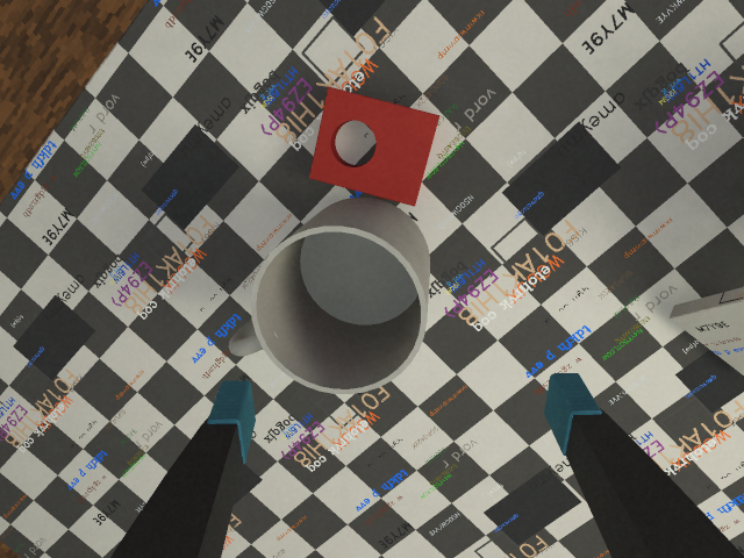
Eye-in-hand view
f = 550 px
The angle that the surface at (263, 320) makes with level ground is 89°.
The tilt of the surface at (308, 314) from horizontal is 90°.
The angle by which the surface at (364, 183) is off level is 0°.
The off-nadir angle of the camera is 18°.
